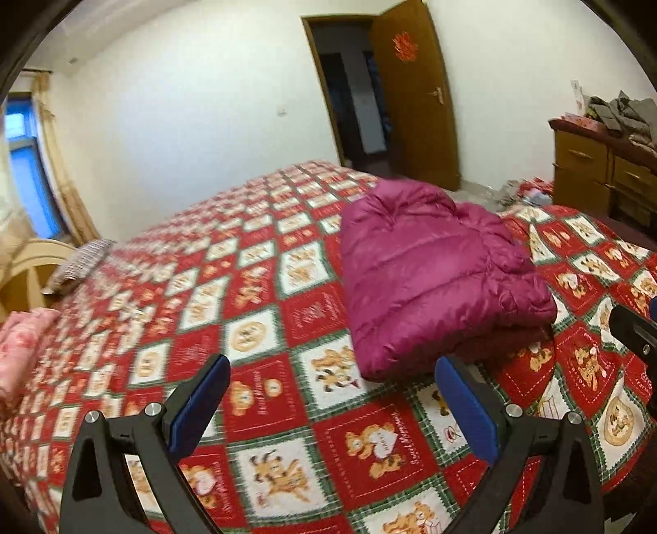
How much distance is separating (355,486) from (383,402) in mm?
74

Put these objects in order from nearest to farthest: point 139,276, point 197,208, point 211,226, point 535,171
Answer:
1. point 139,276
2. point 211,226
3. point 197,208
4. point 535,171

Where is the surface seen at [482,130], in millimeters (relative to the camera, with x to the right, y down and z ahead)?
(1216, -1243, 1503)

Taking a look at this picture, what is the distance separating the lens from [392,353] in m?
0.167

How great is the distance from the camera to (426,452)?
0.147m

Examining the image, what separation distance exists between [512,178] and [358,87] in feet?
8.877

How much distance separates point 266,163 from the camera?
1952 millimetres

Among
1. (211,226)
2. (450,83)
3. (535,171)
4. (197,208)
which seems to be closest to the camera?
(211,226)

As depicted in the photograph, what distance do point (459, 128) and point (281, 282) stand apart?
7.503 feet

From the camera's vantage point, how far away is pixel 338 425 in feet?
0.596

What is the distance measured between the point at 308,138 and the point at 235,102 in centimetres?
73.3

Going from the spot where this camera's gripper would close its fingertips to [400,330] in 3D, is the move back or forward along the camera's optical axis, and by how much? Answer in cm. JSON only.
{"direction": "forward", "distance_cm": 3.8}

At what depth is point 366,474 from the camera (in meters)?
0.144

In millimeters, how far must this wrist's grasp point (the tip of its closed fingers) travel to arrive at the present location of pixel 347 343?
119

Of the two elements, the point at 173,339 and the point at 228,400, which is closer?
the point at 228,400

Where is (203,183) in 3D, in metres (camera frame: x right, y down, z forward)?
(-1.069, -0.849, 1.818)

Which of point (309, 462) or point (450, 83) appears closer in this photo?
point (309, 462)

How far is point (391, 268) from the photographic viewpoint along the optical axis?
0.213 meters

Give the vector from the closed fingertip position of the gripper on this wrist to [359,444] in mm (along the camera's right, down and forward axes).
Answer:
(21, 86, 35)

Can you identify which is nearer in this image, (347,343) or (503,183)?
(347,343)

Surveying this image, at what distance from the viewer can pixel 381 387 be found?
20.0 cm

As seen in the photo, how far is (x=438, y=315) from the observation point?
154 mm

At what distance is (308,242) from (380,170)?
283.4cm

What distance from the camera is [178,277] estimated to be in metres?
0.461

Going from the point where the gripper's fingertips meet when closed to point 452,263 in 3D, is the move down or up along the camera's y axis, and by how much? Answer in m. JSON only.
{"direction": "up", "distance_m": 0.051}

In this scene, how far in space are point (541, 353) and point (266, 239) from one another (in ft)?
1.573

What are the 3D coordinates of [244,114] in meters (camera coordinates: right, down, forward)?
(-0.712, -1.403, 1.667)
